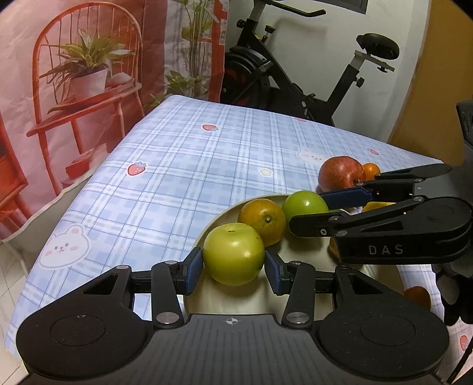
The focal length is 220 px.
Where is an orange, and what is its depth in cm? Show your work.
Pixel: (262, 221)
Endpoints: (247, 203), (283, 236)
Apparent size = √((283 - 247)² + (236 - 203)²) = 49 px
Actual size ≈ 4.2 cm
Distance from the camera = focal length · actual size / apparent size = 220 · 4.2 / 49 = 18.9 cm
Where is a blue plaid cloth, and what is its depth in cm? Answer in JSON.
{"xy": [177, 166], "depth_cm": 28.8}
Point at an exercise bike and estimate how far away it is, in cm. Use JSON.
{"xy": [282, 75], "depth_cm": 100.4}
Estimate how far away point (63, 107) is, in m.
0.497
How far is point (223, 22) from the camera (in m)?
0.841
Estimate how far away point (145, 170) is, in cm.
27.7
